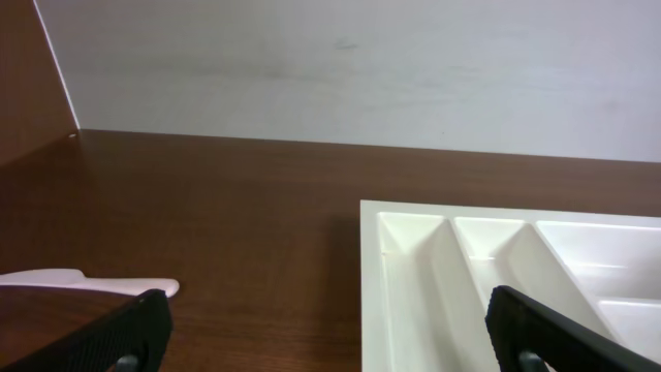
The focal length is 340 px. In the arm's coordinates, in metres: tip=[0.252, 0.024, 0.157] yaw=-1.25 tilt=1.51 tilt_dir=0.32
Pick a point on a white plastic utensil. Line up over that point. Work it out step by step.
White plastic utensil: pixel (56, 278)
Where the gripper would land: below the image
Gap right in the image ≈ -0.262 m
Gap up in the image ≈ 0.167 m
Image right, in the arm's axes = (cos(yaw), sin(yaw)) = (cos(-1.25), sin(-1.25)) = (0.315, -0.949)
Image up, in the arm's axes = (-sin(yaw), cos(yaw)) = (0.949, 0.315)
Move = gap right · image right + gap up · image up = -0.262 · (0.315, -0.949) + 0.167 · (0.949, 0.315) = (0.076, 0.301) m
New position = tip + move = (0.252, 0.024) + (0.076, 0.301) = (0.328, 0.325) m
Length of the move = √(0.076² + 0.301²) = 0.310 m
Lined up before the move (within 0.02 m)? 0.310 ≥ 0.02, so no
